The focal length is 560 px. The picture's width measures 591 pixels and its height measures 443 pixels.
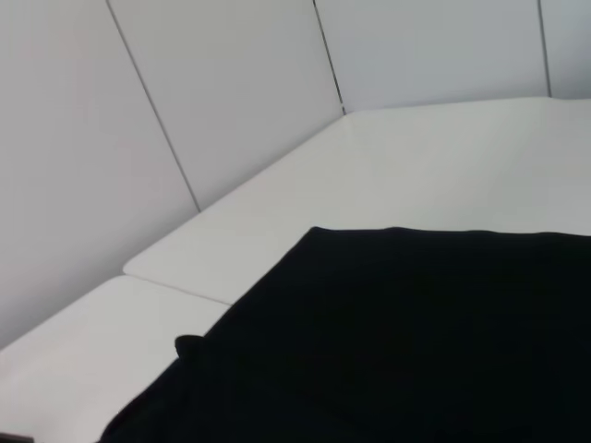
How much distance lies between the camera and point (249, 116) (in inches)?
38.96

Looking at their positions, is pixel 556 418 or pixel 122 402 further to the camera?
pixel 122 402

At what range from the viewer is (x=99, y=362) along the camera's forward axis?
61.7 cm

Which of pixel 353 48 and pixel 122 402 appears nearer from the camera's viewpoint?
pixel 122 402

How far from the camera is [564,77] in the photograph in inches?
33.97

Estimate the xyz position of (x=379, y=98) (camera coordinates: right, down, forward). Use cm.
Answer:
(15.2, -24.2, 108.3)

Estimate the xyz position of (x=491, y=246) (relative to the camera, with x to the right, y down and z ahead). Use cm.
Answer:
(19.2, 2.4, 56.7)

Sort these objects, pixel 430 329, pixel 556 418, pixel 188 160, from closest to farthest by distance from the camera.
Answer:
pixel 556 418 < pixel 430 329 < pixel 188 160

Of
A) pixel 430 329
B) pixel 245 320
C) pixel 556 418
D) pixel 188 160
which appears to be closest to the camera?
pixel 556 418

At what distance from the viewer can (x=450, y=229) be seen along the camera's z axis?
2.065 ft

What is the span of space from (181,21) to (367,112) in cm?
41.5

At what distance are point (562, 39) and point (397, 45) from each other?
27.3cm

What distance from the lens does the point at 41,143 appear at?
0.769m

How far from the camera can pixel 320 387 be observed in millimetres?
463

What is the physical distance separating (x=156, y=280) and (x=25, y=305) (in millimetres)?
200

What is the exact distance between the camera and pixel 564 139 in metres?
0.739

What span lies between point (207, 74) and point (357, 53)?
30.0 centimetres

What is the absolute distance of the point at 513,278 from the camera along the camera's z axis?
1.680 feet

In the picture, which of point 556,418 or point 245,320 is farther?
point 245,320

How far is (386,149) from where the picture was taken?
913 mm

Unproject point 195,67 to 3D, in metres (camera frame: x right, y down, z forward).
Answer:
(-0.170, -0.249, 0.901)

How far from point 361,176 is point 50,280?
47.7 centimetres

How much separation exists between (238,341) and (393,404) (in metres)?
0.189
